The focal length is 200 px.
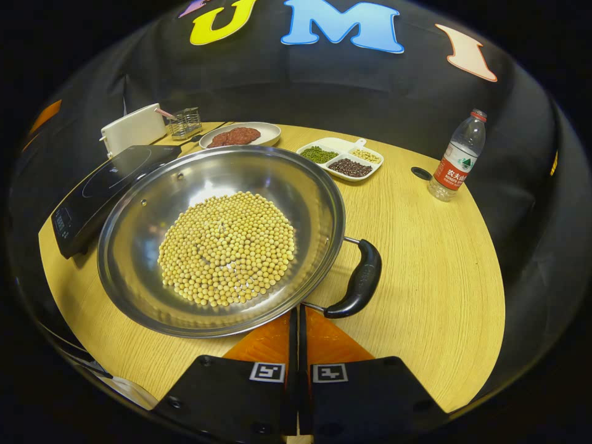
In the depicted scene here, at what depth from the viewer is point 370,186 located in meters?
0.342

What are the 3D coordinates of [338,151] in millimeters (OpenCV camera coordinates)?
(91, -175, 401)

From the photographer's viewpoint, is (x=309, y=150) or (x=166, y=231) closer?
(x=166, y=231)

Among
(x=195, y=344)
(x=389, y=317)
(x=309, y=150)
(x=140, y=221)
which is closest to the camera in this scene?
(x=195, y=344)

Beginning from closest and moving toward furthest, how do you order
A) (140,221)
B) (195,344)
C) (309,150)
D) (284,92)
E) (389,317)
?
(195,344) < (389,317) < (140,221) < (309,150) < (284,92)

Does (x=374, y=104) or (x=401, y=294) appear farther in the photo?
(x=374, y=104)

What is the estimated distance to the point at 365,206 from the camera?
0.300 metres

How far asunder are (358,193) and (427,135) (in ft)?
1.280

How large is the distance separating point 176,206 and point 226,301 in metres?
0.168

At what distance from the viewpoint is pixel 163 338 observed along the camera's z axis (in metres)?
0.141

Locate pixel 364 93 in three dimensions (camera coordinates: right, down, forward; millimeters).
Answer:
(191, -421, 432)

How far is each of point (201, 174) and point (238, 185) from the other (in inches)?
2.32

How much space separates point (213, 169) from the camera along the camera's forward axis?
0.261 metres

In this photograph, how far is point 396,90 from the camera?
1.263 feet

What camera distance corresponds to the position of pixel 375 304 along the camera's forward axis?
0.183 meters

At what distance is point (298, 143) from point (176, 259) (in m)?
0.414

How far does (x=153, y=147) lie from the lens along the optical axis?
0.357 m

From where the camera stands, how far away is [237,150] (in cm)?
25.8

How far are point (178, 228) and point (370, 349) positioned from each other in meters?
0.275

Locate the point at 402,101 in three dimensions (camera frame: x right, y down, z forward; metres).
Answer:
(0.299, -0.392, 0.403)

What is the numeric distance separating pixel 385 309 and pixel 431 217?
21.0 centimetres

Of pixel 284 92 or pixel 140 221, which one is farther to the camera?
pixel 284 92

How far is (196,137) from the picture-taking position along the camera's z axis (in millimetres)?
446
